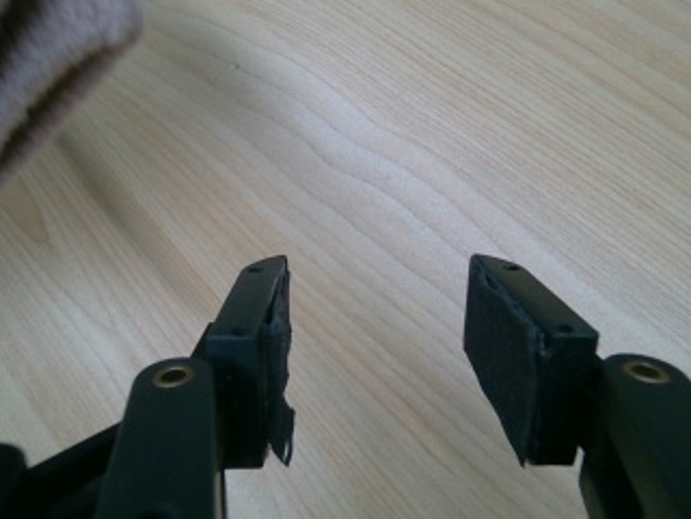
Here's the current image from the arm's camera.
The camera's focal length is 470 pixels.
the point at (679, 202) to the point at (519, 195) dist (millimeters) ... 60
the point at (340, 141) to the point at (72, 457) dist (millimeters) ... 161
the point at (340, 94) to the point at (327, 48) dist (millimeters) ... 27
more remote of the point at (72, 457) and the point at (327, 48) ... point at (327, 48)
